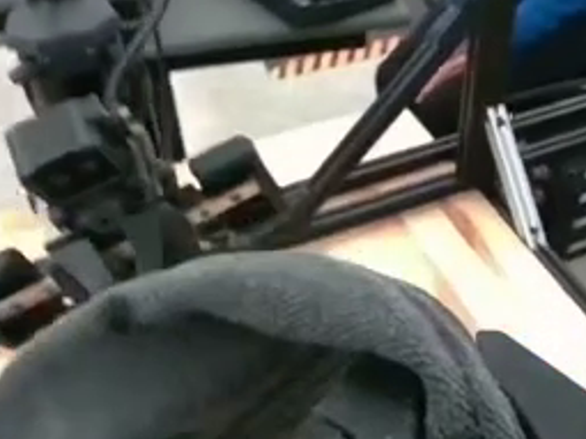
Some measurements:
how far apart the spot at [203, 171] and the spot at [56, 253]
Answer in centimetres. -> 9.2
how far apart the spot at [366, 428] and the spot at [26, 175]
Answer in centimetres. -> 37.1
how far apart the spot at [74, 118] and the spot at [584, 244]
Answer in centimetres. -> 72.9
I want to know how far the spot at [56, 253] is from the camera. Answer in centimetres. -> 42.7
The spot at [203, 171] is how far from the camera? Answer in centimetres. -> 42.9
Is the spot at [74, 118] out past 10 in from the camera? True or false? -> True
